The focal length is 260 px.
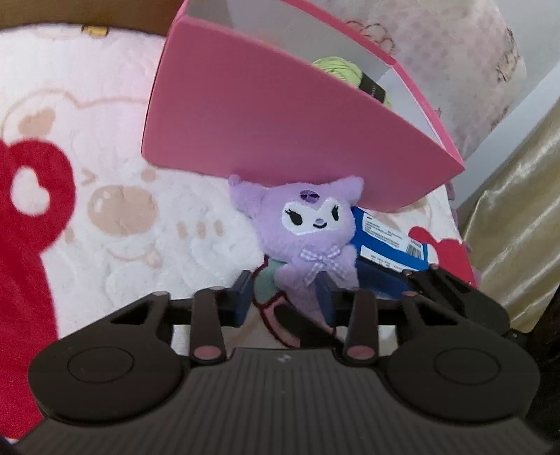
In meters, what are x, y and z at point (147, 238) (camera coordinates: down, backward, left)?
(0.013, -0.148, 0.084)

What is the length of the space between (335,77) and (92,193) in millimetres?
163

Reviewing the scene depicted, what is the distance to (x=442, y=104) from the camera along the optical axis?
15.06 inches

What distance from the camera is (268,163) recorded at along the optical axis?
0.186 meters

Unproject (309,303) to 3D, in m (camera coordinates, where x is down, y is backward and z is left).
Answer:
(0.056, -0.166, -0.018)

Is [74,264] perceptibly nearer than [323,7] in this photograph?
Yes

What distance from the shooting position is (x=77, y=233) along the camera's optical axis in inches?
4.81

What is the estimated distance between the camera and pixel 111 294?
0.120 m

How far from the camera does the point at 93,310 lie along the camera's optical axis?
110 millimetres

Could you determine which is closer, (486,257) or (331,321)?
(331,321)

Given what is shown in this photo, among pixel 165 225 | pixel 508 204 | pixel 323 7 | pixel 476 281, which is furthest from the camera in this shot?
pixel 508 204

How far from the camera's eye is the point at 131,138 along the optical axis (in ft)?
0.553

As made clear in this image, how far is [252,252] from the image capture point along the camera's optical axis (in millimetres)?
183

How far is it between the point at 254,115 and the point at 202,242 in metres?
0.087

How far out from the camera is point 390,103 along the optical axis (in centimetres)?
32.2

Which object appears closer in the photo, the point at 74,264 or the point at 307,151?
the point at 74,264

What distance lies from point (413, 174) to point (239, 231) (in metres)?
0.162

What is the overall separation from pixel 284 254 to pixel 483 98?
51.9 centimetres

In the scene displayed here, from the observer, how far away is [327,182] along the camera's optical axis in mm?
216

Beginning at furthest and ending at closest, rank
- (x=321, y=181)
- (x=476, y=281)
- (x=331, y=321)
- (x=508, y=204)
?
1. (x=508, y=204)
2. (x=476, y=281)
3. (x=321, y=181)
4. (x=331, y=321)

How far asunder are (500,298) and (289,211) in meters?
0.759

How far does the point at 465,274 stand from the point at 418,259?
0.162 metres

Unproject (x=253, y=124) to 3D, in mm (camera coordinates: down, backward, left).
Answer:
(-56, -150, 18)
